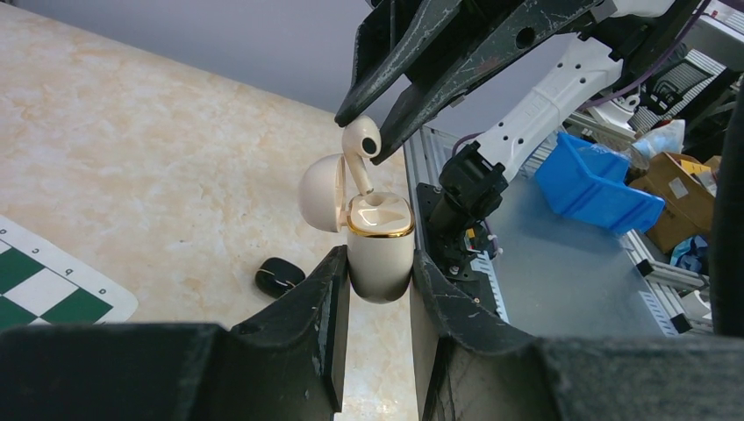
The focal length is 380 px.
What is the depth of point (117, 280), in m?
0.370
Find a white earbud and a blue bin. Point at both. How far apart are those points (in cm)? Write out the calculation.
White earbud: pixel (360, 140), depth ≈ 14.0 cm
Blue bin: pixel (580, 175), depth ≈ 74.8 cm
Difference in the image plane ≈ 41.0 cm
Depth difference = 74.8 − 14.0 = 60.8 cm
Distance = √(difference in the image plane² + depth difference²) = √(41.0² + 60.8²) = 73.3 cm
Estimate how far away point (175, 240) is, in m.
0.424
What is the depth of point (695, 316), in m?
0.691
